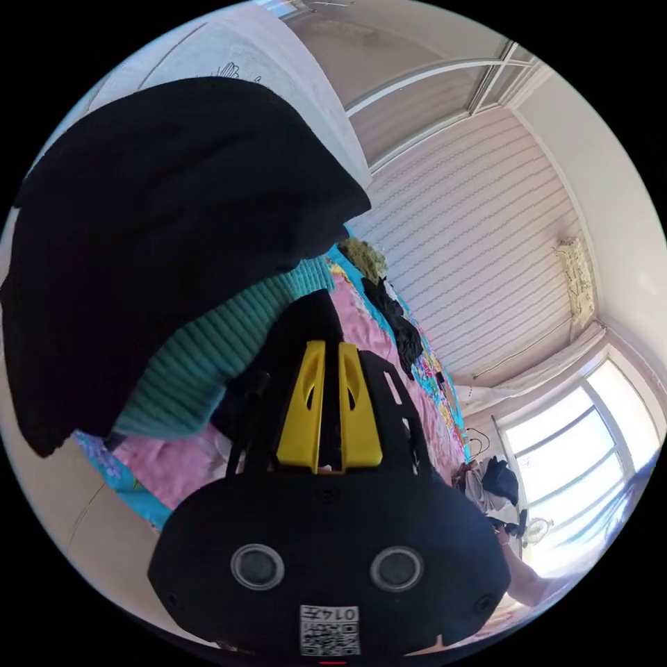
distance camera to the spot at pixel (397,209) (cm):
143
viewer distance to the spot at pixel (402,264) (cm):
169
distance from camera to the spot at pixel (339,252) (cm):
105
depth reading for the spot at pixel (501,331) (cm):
173
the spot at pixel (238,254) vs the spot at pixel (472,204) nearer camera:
spot at pixel (238,254)
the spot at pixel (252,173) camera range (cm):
11
